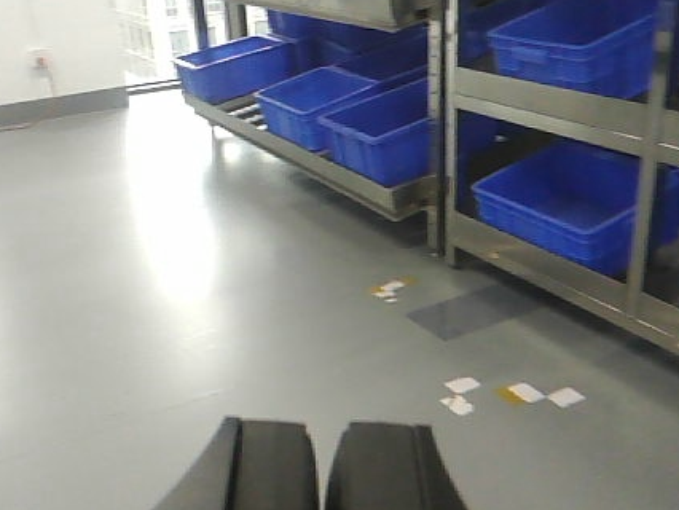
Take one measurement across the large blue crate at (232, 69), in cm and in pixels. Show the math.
Physical size ≈ 51.3 cm
Edges: (182, 84), (296, 51)
Size in the image = √((296 − 182)² + (84 − 51)²) = 119 px
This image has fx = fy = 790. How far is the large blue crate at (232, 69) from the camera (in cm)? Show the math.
Depth = focal length × physical size / size in the image = 790 × 51.3 / 119 = 340.6 cm
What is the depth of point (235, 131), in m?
3.147
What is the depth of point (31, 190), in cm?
317.8
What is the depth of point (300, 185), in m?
2.978
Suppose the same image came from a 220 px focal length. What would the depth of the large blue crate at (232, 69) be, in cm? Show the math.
Depth = focal length × physical size / size in the image = 220 × 51.3 / 119 = 94.8 cm
